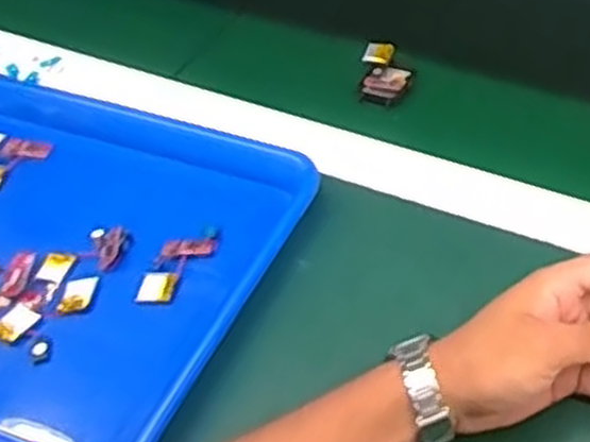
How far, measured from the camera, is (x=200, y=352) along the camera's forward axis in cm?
51.7

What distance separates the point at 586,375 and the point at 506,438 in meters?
0.055

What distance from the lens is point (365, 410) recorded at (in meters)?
0.436

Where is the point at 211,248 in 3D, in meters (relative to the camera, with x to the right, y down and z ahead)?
(-0.047, 0.015, 0.583)

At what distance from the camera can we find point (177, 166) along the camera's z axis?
0.626 m

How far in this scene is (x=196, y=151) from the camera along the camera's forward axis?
62.7 cm

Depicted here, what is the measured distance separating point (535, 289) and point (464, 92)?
0.252 metres

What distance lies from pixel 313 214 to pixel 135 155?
146mm

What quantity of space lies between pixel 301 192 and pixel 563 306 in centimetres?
20.3

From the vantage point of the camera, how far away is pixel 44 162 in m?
0.665

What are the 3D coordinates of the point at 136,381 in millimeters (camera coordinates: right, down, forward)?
(-83, 90, 555)

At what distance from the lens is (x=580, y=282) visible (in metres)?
0.425

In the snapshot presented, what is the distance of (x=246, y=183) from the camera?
0.593m

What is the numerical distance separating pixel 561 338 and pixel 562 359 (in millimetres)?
11

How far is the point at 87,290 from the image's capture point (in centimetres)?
58.5

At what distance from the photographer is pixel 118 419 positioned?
0.540 m

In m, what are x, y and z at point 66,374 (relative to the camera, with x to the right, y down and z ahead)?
(-0.122, 0.084, 0.562)
